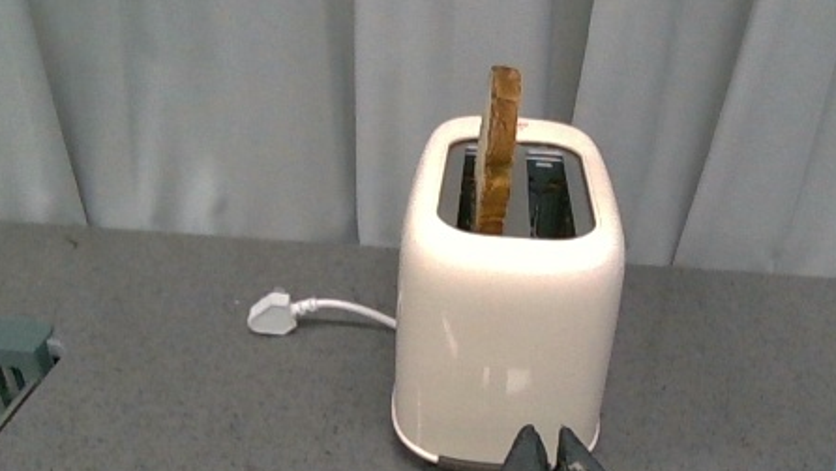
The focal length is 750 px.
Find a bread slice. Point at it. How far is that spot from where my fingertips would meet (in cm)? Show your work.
Where the fingertips would meet: pixel (543, 432), depth: about 10.2 cm
Bread slice: pixel (499, 124), depth: about 38.8 cm
Ahead = object depth - fingertip depth = 38.8 - 10.2 = 28.6 cm
Right of the fingertips: about 0.6 cm
Down from the fingertips: about -10.7 cm
Straight-line distance = sqrt(ahead^2 + right^2 + down^2) = sqrt(28.6^2 + 0.6^2 + (-10.7)^2) = 30.5 cm
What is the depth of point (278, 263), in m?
0.695
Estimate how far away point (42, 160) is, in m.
0.700
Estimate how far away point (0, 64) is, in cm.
64.9
